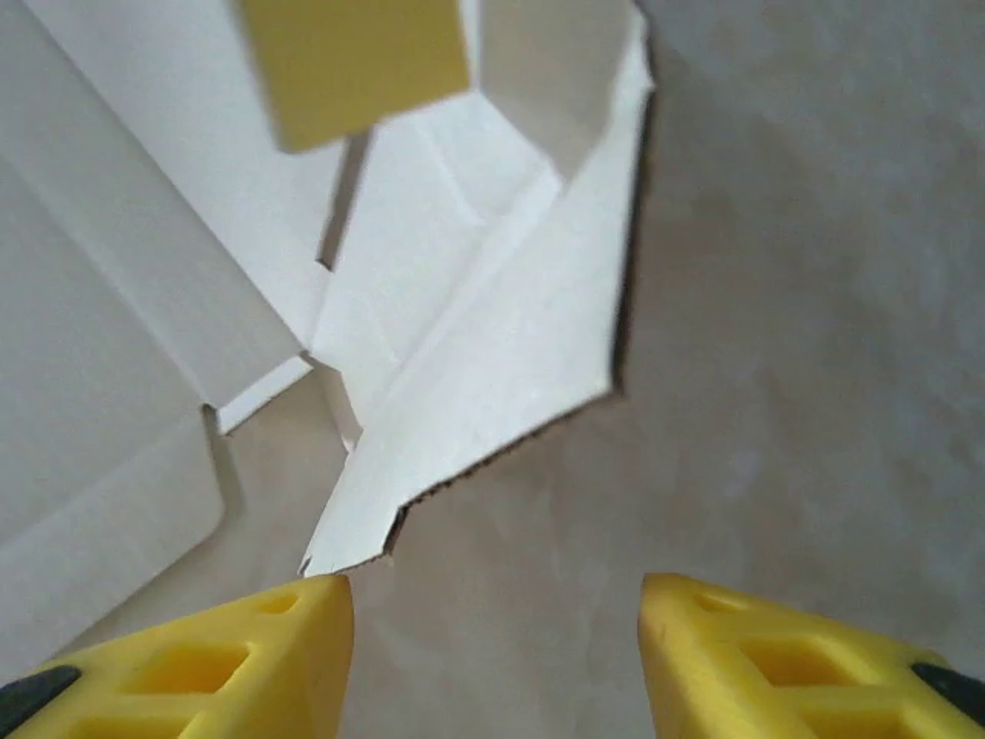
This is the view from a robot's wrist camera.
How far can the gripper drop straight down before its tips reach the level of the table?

69 millimeters

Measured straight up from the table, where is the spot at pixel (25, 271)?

0 millimeters

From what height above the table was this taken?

166 millimeters

